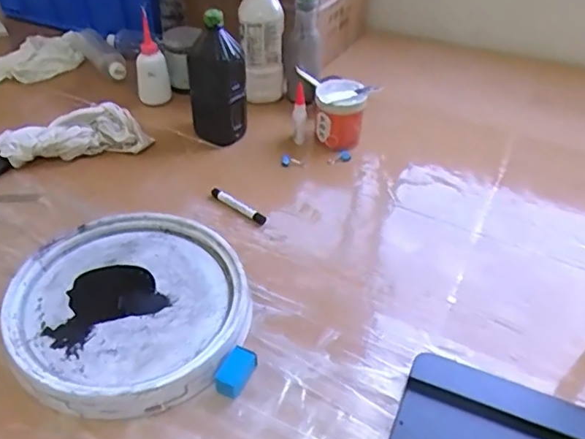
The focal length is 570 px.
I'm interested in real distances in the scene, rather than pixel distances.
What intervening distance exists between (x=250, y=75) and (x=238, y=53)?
137 millimetres

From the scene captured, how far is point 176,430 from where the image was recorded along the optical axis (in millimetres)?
586

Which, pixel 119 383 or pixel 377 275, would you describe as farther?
pixel 377 275

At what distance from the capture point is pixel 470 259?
0.821m

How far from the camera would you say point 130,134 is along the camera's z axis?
0.975 meters

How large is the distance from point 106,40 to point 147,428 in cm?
91.3

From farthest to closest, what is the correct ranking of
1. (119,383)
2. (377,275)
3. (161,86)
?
(161,86)
(377,275)
(119,383)

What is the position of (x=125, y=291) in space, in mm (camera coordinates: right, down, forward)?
(-217, 93, 717)

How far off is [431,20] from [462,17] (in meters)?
0.081

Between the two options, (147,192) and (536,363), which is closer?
(536,363)

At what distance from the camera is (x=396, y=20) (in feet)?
4.691

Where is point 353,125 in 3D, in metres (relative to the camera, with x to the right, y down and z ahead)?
(0.102, -0.159, 0.980)

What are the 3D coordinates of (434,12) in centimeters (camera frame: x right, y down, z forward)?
(34.5, -50.9, 145.2)

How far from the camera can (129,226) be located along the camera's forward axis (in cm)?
79.2

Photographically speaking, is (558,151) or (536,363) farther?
(558,151)

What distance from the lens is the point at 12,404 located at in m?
0.607

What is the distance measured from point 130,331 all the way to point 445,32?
1.165m

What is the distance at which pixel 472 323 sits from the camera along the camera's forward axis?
732 millimetres

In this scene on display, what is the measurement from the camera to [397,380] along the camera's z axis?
650 millimetres

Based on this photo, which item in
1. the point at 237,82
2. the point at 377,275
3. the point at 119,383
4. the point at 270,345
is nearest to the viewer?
the point at 119,383

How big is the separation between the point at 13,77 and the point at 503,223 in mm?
989

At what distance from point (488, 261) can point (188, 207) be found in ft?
1.465

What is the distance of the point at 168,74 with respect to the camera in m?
1.100
